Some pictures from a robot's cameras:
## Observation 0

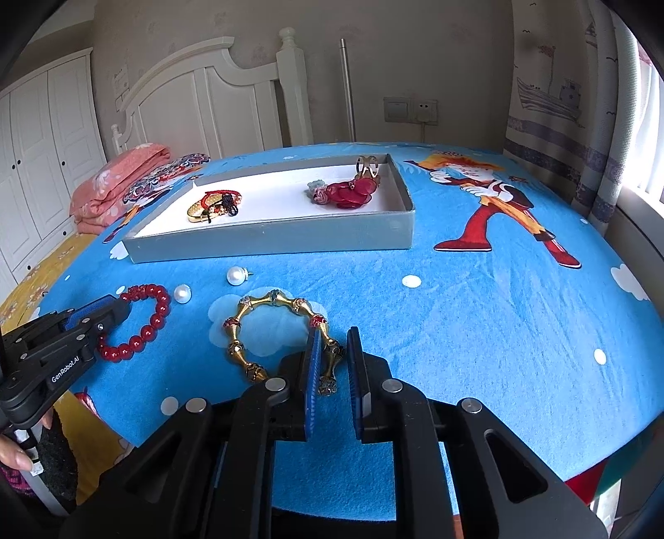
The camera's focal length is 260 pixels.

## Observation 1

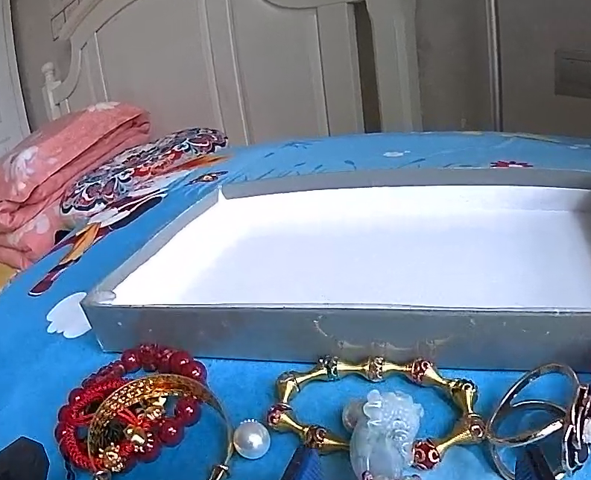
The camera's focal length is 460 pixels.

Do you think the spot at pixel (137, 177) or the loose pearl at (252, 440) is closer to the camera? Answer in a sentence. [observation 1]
Of the spot at pixel (137, 177) and the loose pearl at (252, 440), the one in front from the camera's view is the loose pearl at (252, 440).
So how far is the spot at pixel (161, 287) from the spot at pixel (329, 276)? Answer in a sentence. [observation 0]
The distance from the spot at pixel (161, 287) to the spot at pixel (329, 276) is 14 cm.
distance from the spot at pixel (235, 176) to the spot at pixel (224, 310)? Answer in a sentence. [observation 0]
The segment joining the spot at pixel (235, 176) and the spot at pixel (224, 310) has a length of 25 cm.
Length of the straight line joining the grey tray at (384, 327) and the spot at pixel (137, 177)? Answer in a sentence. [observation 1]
The straight-line distance between the grey tray at (384, 327) and the spot at pixel (137, 177) is 74 cm.
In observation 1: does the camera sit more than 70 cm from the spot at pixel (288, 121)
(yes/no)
Yes.
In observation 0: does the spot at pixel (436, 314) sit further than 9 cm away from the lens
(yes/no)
Yes.
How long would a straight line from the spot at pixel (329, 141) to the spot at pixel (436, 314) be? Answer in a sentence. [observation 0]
The spot at pixel (329, 141) and the spot at pixel (436, 314) are 88 cm apart.
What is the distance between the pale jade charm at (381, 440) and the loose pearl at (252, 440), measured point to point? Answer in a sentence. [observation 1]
The vector from the pale jade charm at (381, 440) to the loose pearl at (252, 440) has a length of 5 cm.
